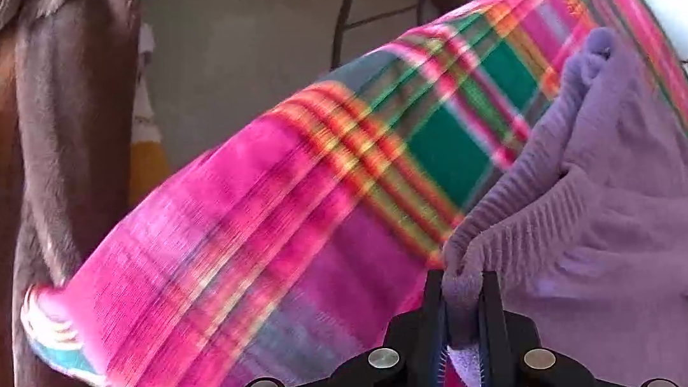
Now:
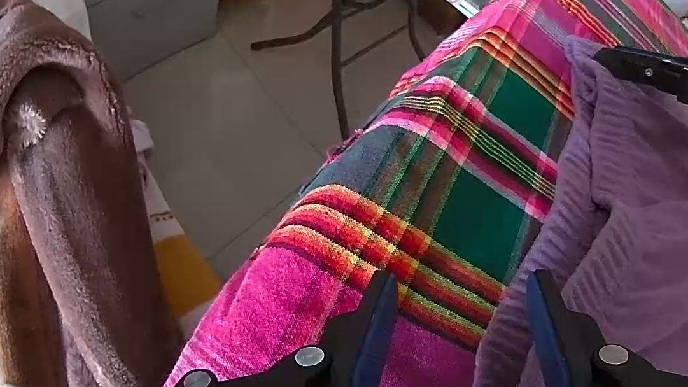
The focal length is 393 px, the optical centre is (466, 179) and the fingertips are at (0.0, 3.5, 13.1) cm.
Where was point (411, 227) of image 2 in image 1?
[387, 136]
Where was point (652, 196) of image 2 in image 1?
[616, 182]
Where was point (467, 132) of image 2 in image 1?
[455, 76]
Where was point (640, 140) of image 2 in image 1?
[618, 136]
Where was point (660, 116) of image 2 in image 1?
[643, 124]
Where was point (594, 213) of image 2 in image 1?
[558, 175]
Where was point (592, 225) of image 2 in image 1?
[551, 187]
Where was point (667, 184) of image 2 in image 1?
[632, 180]
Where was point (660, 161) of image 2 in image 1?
[631, 160]
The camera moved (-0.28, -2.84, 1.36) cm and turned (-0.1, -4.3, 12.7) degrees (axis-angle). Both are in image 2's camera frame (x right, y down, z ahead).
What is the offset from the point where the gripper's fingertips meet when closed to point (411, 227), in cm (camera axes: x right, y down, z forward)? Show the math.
Match in image 1: (387, 136)
Lens distortion: small
With the camera's turn undone = (387, 136) rotated by (0.1, 4.3, -12.7) degrees = (410, 151)
Shift in y = 151 - 227 = -76 px
Pixels from centre = 151 - 179 = -28 px
Depth = (focal length * move down - pixels from centre * move ahead) / shift = (393 * (-2.84) - (-28) * 1.36) / (-76) = (-1116.12 - (-38.08)) / (-76) = -1078.04 / (-76) = 14.2 cm
Right of the camera = (x - centre x) * depth / focal length = (411 - 466) * 14.2 / 393 = -2.0 cm
Down from the camera = (y - centre y) * depth / focal length = (227 - 179) * 14.2 / 393 = 1.7 cm
Offset = (right, down, depth) - fingertips = (-2.0, 1.7, 14.2) - (0.0, 3.5, 13.1) = (-2.0, -1.8, 1.1) cm
If I closed now, would that point be between the fingertips? no
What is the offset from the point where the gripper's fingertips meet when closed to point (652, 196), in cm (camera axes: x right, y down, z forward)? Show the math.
Match in image 1: (616, 182)
Lens distortion: large, but it mostly cancels out here
With the camera's turn undone = (616, 182) rotated by (0.1, 4.3, -12.7) degrees = (647, 144)
Shift in y = 144 - 196 = -52 px
Pixels from centre = 144 - 179 = -35 px
Depth = (focal length * move down - pixels from centre * move ahead) / shift = (393 * (-2.84) - (-35) * 1.36) / (-52) = (-1116.12 - (-47.6)) / (-52) = -1068.52 / (-52) = 20.5 cm
Right of the camera ≈ 10.5 cm
Down from the camera ≈ 1.0 cm
Offset = (right, down, depth) - fingertips = (10.5, 1.0, 20.5) - (0.0, 3.5, 13.1) = (10.5, -2.5, 7.4) cm
If I closed now, would that point be between the fingertips? no
